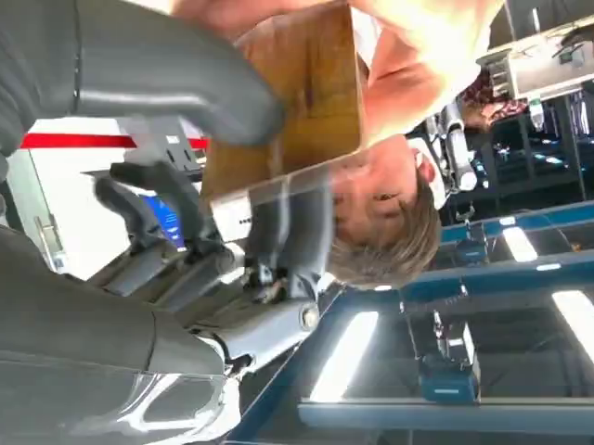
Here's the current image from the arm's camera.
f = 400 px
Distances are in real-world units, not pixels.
The Euclidean distance from pixel (393, 421) to pixel (315, 416) measures 0.5 m.
Pixel (264, 425) and pixel (401, 421) sit about 1.0 m from each other.
Of pixel (264, 425) and pixel (401, 421), the more remote from the camera is pixel (264, 425).
Pixel (593, 413) lies at a distance from pixel (187, 162) of about 2.2 m.
Pixel (593, 413) sits 2.0 m from the camera.
The camera's distance to pixel (393, 421) comes out to 2.4 m.
Relative to the camera, pixel (315, 416) sits at a depth of 2.7 m.
